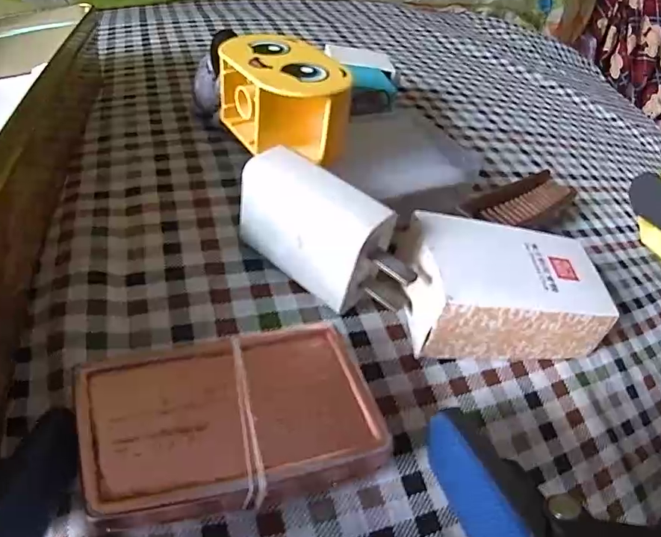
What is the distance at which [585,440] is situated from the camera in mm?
133

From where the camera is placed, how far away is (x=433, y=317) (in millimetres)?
134

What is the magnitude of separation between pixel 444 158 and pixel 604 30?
72.7cm

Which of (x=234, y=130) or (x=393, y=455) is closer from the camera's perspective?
(x=393, y=455)

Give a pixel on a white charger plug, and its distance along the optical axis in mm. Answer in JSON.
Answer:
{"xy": [312, 225], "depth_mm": 134}

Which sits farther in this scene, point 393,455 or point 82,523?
point 393,455

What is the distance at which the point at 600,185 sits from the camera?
0.268 metres

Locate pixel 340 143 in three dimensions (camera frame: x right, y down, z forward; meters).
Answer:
(0.004, -0.046, 0.167)

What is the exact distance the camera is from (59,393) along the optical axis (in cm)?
10.7

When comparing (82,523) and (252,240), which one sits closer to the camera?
(82,523)

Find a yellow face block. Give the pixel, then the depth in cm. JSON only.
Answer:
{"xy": [282, 98], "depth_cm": 14.5}

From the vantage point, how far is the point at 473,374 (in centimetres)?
14.4

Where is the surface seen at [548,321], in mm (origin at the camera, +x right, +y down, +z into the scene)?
(73, 16, 138)

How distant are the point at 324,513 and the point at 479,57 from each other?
16.94 inches

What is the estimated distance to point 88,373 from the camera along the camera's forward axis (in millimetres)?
100

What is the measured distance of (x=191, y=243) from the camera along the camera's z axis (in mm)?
160

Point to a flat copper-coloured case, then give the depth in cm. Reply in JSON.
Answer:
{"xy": [229, 418], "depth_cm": 10.1}

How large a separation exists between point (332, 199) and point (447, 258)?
41 millimetres

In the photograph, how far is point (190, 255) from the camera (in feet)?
0.511

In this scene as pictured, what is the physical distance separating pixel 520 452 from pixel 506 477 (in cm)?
5.5

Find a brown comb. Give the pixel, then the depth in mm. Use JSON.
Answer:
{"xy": [522, 202], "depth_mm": 204}
